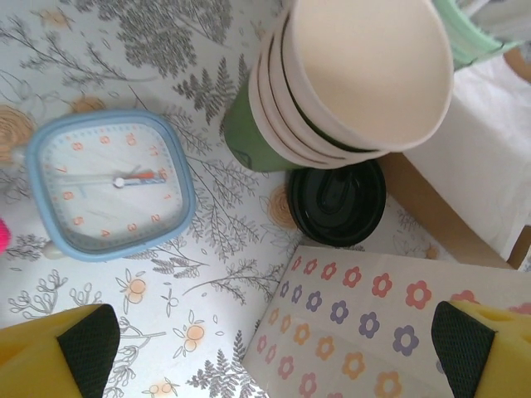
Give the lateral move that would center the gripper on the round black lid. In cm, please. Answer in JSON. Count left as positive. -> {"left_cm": -6}
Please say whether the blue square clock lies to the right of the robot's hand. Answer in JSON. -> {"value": false}
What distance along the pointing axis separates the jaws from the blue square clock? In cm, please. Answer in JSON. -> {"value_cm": 12}
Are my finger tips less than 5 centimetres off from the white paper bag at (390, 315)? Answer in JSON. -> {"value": false}
